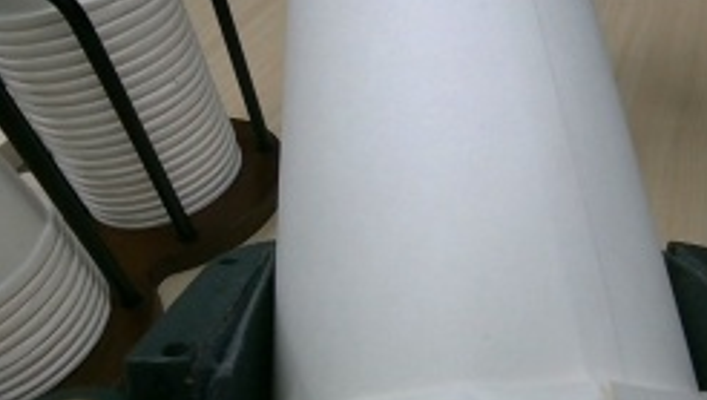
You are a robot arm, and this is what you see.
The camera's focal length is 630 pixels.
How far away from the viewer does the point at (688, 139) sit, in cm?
28 centimeters
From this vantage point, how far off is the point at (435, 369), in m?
0.06 meters
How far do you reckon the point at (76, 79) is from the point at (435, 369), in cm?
22 centimeters
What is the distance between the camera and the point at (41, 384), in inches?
9 inches
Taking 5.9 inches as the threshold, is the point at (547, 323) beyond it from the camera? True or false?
False
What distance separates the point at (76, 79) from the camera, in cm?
24 centimeters
